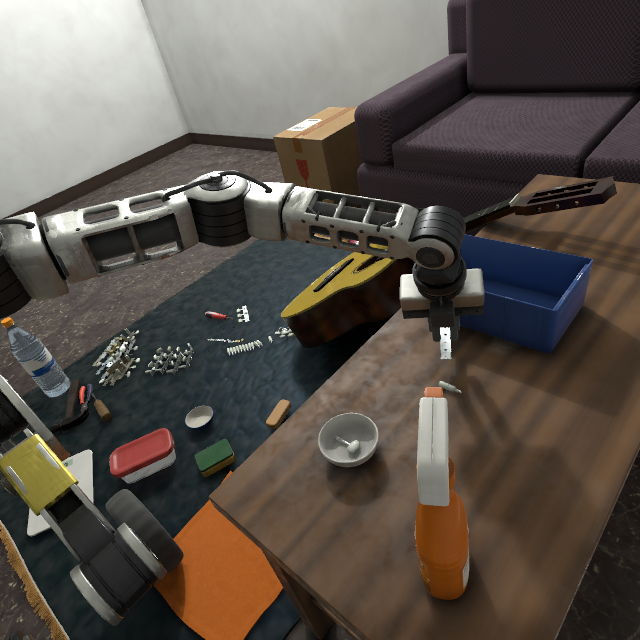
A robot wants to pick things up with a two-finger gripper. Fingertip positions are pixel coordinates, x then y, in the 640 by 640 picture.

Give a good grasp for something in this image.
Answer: [[408, 447], [462, 450]]

